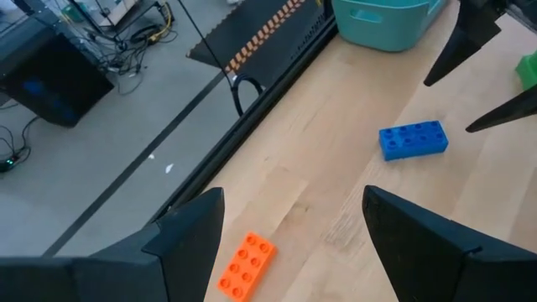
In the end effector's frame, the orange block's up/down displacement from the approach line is 0.141 m down.
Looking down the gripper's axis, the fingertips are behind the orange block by 0.118 m.
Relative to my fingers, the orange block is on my left.
